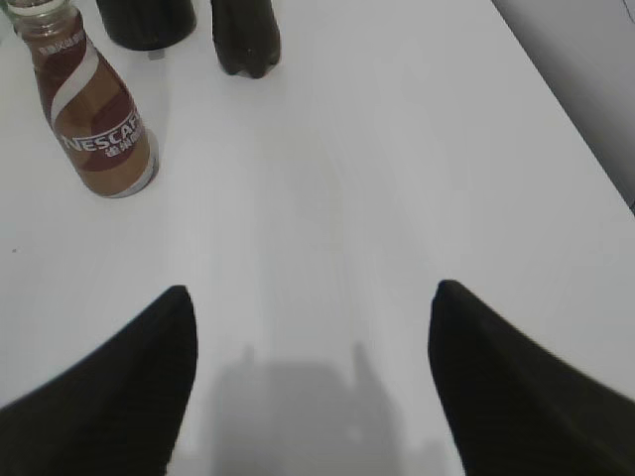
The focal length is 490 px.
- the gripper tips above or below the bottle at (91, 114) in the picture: Below
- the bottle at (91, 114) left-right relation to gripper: Left
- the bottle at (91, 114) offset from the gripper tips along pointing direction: 21 centimeters
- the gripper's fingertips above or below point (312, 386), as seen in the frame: Above
